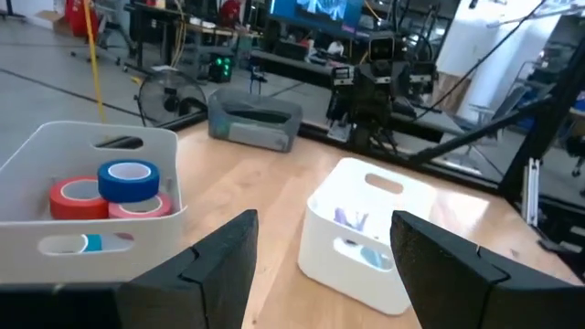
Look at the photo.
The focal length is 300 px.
Q1. Is the blue roll near (128, 177) left or right of the gripper, and by how much? (in cm) Format: JSON Count left as positive.
A1. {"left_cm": 20.0}

Q2. Distance from the jaw tips to the blue roll near (128, 177) along the approach axis? (in cm) Format: JSON
A2. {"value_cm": 21.2}

